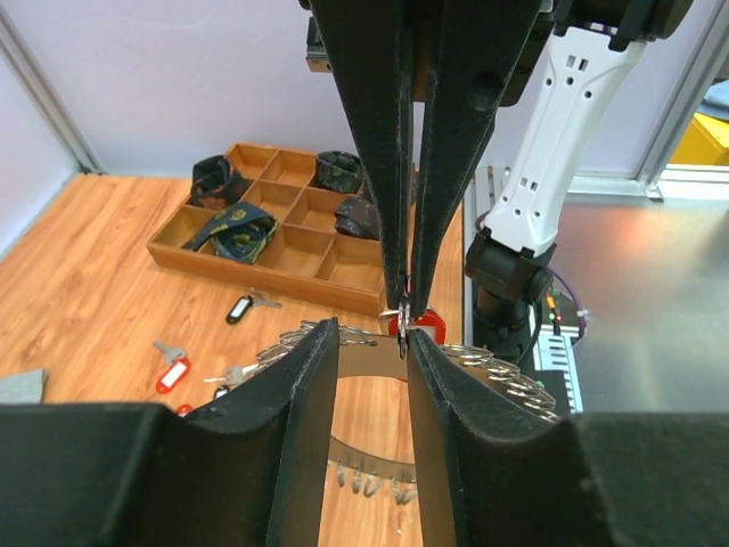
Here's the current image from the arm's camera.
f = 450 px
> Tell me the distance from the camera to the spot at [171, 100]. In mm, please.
747
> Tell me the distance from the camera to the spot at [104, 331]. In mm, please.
589
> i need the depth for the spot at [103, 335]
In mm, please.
584
